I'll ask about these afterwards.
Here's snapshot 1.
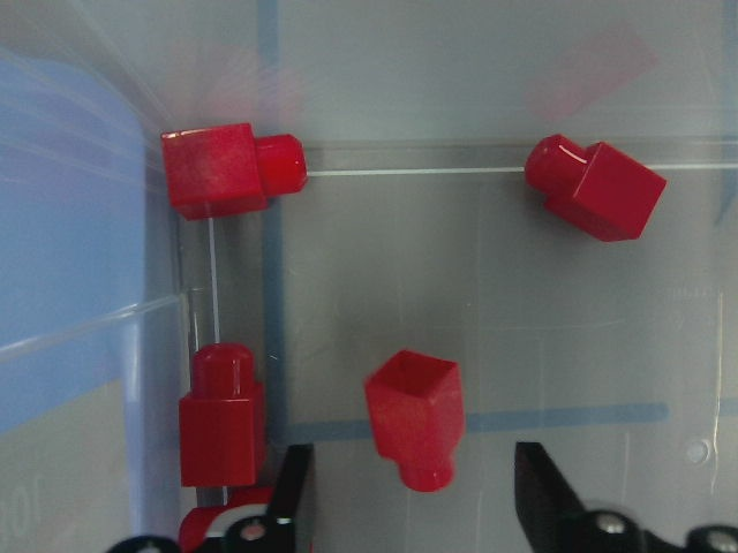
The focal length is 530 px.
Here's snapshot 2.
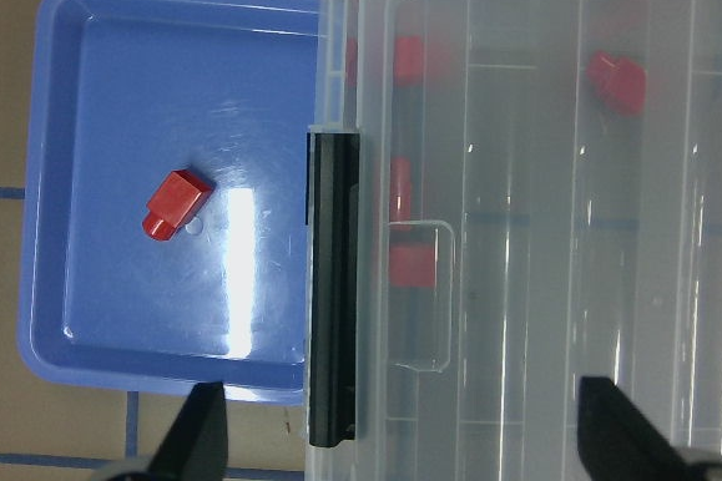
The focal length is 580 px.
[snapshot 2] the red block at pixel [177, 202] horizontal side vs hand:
Left.
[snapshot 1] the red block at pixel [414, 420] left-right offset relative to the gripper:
Right by 4 millimeters.
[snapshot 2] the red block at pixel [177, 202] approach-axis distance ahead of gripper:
300 millimeters.
